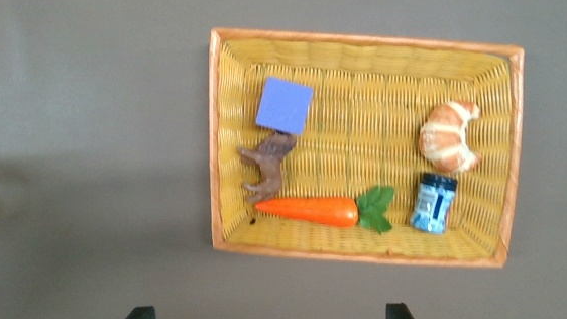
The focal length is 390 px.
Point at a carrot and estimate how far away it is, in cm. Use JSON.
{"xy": [329, 211], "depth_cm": 54.1}
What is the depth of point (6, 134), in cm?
56.1
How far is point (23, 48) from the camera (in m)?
0.55
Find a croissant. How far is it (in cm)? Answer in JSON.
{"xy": [443, 143], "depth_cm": 51.1}
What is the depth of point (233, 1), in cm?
53.9
